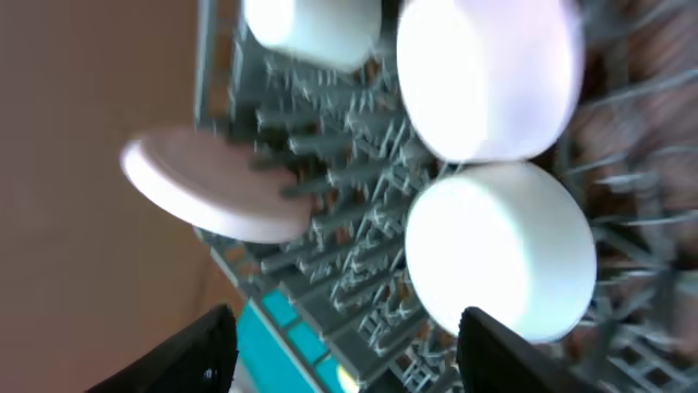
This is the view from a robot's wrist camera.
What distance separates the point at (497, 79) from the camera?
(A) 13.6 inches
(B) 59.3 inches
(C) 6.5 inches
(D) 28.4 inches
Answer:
(C) 6.5 inches
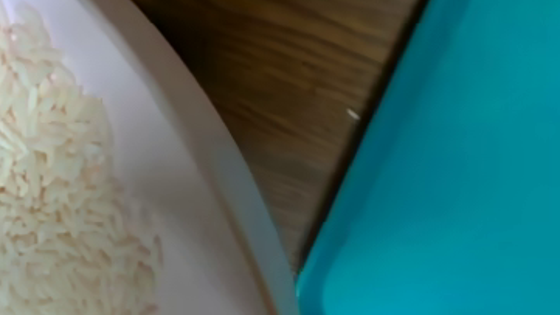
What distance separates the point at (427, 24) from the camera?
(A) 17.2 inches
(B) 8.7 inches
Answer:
(B) 8.7 inches
